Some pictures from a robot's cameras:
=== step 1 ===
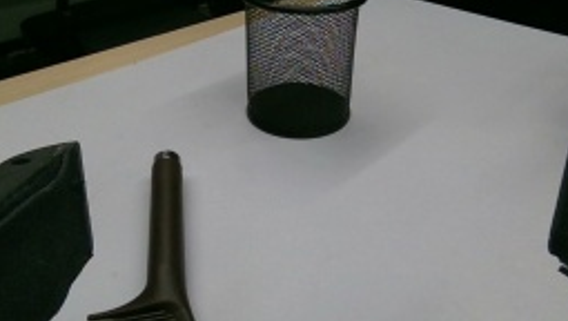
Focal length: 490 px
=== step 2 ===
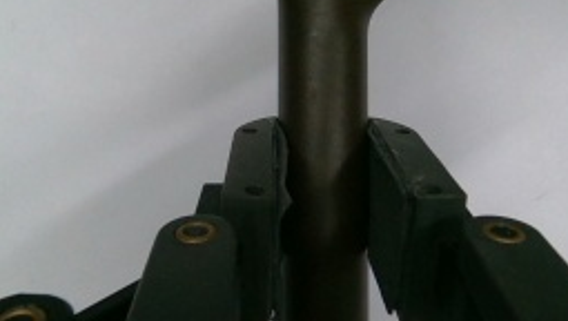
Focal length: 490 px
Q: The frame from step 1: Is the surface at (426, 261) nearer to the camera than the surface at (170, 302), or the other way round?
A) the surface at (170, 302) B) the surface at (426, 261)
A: A
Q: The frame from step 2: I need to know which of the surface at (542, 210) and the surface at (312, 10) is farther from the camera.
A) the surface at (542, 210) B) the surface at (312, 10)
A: A
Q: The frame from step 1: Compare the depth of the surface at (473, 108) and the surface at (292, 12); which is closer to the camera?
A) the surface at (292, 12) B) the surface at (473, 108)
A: A
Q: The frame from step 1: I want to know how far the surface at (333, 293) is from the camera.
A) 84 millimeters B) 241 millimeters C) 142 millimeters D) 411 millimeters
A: B
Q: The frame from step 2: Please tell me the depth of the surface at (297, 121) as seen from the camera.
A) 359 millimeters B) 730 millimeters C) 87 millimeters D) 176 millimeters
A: C
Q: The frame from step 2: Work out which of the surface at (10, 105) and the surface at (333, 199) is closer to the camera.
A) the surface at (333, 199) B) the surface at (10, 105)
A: A
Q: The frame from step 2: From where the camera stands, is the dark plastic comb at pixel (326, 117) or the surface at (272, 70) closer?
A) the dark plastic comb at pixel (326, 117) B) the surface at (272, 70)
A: A
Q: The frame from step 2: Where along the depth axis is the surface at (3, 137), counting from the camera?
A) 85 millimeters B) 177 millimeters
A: B
